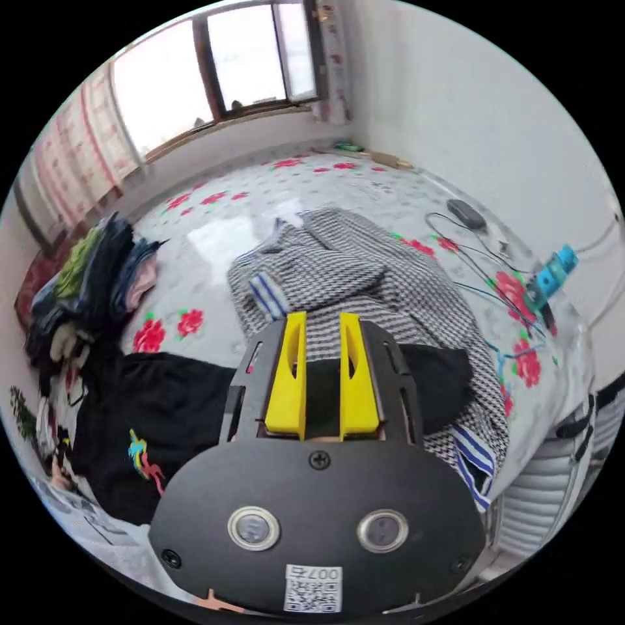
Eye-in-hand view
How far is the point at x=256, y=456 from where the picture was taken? roughly 4.5 cm
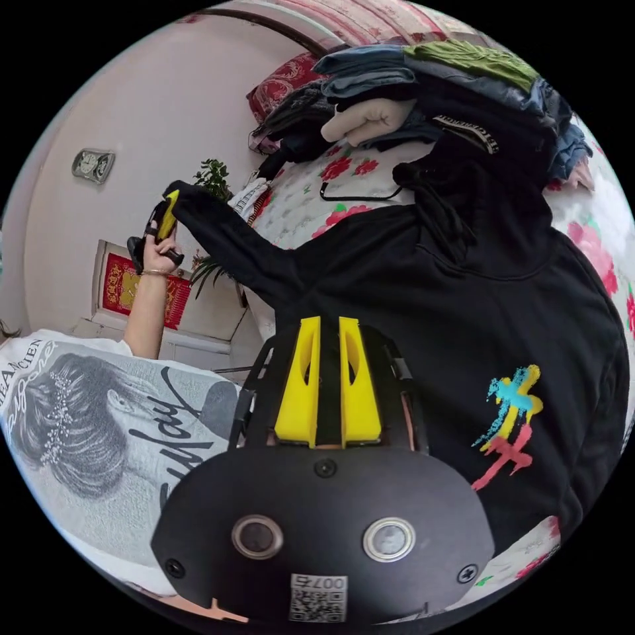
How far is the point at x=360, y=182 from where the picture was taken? roughly 47.3 cm
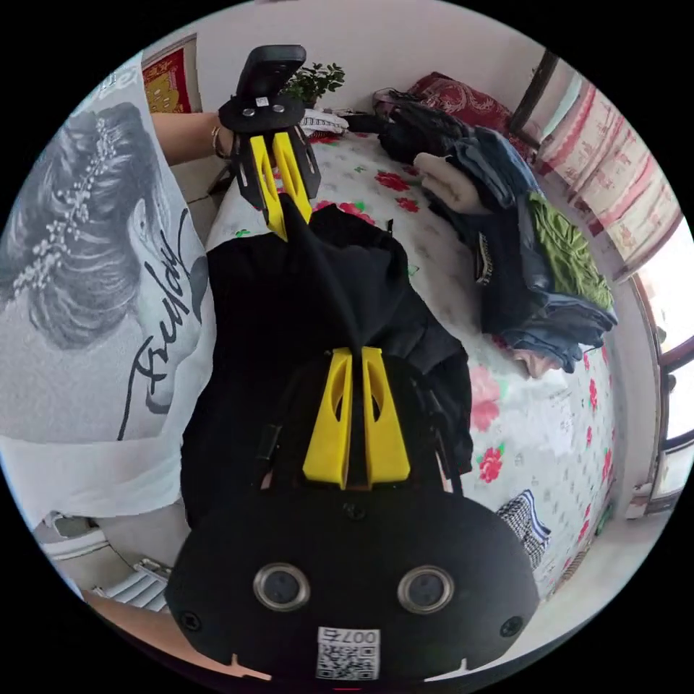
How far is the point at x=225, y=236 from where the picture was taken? roughly 46.2 cm
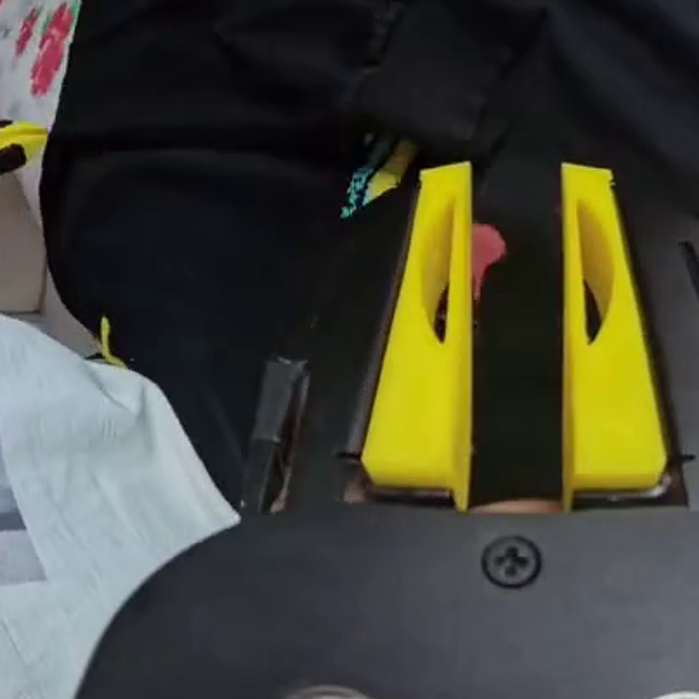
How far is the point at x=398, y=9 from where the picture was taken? roughly 25.3 cm
